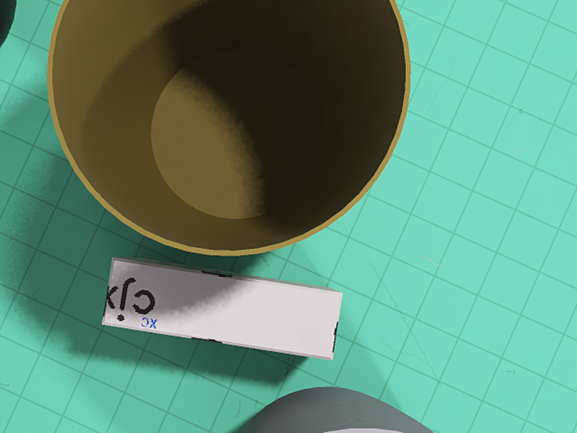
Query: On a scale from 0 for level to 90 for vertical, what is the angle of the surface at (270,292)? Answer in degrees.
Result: 0 degrees
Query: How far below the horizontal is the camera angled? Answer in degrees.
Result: 87 degrees
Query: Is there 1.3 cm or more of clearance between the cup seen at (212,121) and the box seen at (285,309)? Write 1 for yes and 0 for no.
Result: 0
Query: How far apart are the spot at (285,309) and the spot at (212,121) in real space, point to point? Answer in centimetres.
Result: 7.7 cm
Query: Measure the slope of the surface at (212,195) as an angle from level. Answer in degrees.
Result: 0 degrees
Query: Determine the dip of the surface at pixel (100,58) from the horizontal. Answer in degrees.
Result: 86 degrees
